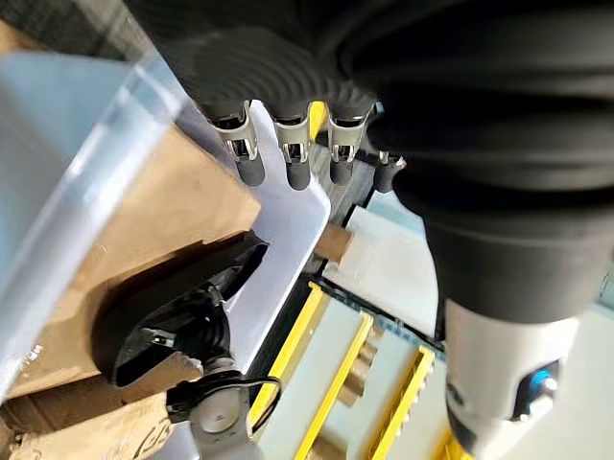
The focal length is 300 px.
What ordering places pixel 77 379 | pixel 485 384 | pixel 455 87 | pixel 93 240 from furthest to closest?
pixel 77 379 → pixel 93 240 → pixel 485 384 → pixel 455 87

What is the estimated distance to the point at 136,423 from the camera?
39.1 centimetres

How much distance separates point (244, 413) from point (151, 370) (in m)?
0.163

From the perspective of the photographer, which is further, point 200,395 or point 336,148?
point 200,395

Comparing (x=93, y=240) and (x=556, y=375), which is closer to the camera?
(x=556, y=375)

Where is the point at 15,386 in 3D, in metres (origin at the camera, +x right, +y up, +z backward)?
(-0.277, -0.128, -0.280)

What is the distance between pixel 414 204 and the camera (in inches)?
2.64

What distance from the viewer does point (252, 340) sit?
0.576m

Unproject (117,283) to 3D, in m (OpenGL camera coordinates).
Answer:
(-0.207, -0.037, -0.319)

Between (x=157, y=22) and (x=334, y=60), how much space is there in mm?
40

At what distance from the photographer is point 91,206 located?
0.626ft

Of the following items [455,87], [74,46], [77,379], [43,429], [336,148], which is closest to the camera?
[455,87]

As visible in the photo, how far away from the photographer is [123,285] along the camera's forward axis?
32.7cm

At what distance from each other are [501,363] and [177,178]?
0.319m

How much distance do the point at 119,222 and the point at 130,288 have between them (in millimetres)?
91

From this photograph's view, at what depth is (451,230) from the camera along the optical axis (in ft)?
0.201

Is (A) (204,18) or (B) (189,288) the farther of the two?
(B) (189,288)

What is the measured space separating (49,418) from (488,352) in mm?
407

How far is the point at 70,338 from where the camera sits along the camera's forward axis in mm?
305

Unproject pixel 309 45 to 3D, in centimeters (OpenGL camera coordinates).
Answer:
(-0.1, 4.3, -6.5)

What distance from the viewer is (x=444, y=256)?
2.63 inches

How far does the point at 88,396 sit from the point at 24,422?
6.1cm

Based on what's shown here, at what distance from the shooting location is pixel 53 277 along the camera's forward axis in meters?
0.189
